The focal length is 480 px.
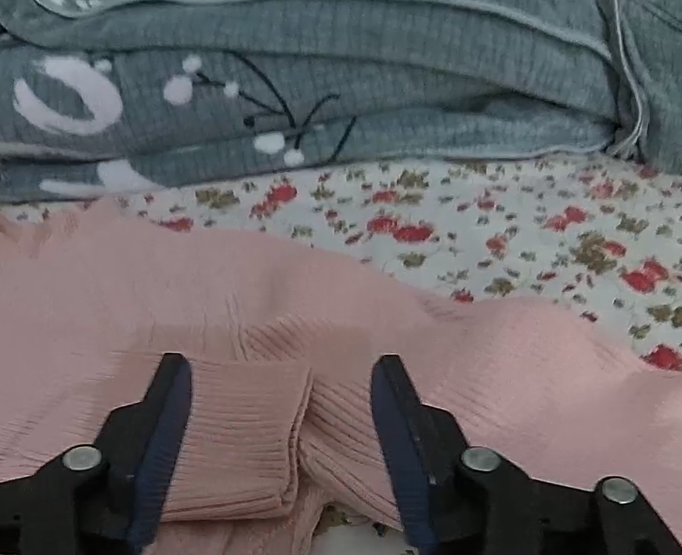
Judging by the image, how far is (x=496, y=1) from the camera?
0.997ft

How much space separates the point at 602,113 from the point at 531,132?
74 millimetres

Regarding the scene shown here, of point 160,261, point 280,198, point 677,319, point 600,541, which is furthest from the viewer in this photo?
point 280,198

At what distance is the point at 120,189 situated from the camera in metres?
0.340

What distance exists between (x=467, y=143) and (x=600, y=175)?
4.40 inches

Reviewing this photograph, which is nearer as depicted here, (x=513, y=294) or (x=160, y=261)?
(x=513, y=294)

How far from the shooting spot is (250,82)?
32.4 centimetres

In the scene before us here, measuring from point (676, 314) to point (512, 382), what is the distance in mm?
124

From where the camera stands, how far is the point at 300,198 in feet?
1.063

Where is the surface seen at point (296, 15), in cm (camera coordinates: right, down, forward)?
(-2.8, -18.4, 30.6)

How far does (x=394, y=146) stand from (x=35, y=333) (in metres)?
0.272

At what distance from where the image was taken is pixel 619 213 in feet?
0.977

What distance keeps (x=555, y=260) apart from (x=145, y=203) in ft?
0.927

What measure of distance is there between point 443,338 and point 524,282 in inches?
2.97

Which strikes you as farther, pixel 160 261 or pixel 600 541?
pixel 160 261

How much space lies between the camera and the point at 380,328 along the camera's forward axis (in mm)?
218

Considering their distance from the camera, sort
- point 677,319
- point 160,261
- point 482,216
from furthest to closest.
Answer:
point 482,216 > point 160,261 > point 677,319

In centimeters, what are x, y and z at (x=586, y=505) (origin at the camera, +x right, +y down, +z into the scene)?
(4.7, 4.3, 7.5)

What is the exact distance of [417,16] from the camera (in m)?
0.303

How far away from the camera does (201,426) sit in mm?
163

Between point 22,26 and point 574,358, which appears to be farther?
point 22,26

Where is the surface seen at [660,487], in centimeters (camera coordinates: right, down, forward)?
(11.6, 7.6, 13.4)

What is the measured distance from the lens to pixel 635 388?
0.577 feet
